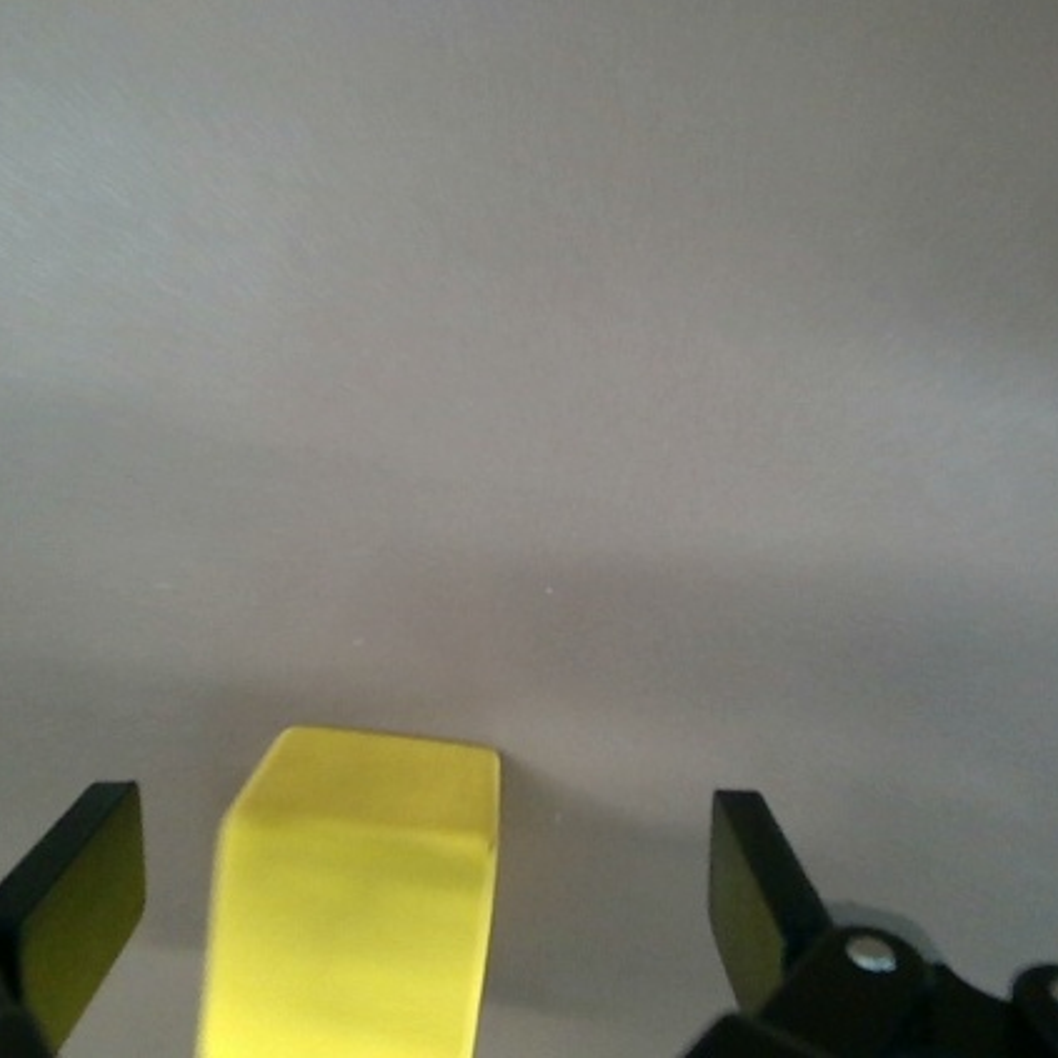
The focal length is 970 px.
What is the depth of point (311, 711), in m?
0.215
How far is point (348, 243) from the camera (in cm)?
20.8
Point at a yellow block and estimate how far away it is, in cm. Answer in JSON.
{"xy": [356, 856], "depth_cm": 17.0}
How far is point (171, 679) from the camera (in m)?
0.214
